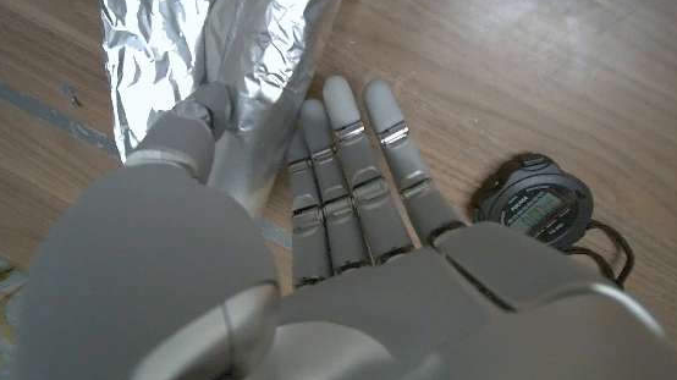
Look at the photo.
**The timer near column 533, row 205 from the spot at pixel column 15, row 121, distance, in inches? Say it as you would aloud.**
seventeen inches

**Need depth of the timer near column 533, row 205 from the camera. Use inches. Say it as you would aloud.**
eight inches

**Does the spot at pixel column 477, row 64 appear deeper in the image than the spot at pixel column 15, row 121? Yes or no?**
no

**What's the distance to the spot at pixel column 544, row 131 from the camera position, in inches? Say it as you would aloud.**
seven inches

**From this vantage point, how far off is the spot at pixel column 350, row 73, in inches? Say it as you would aloud.**
seven inches

